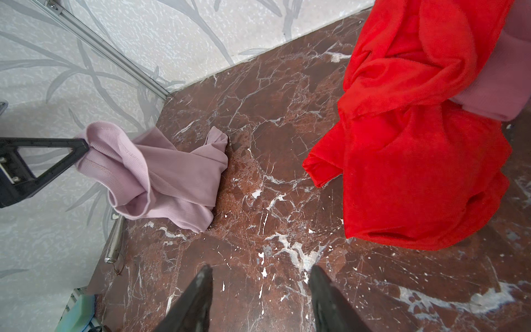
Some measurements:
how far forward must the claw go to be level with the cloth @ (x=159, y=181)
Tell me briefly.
The cloth @ (x=159, y=181): 203 millimeters.
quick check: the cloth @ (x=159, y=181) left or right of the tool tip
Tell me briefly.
My answer: left.
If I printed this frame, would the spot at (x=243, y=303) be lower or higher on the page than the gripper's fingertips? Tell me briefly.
The spot at (x=243, y=303) is lower in the frame.
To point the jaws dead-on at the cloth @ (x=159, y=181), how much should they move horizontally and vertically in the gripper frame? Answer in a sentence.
Go 158 millimeters left and 69 millimeters down.
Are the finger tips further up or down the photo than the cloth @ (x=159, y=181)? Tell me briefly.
The finger tips are further down in the photo.
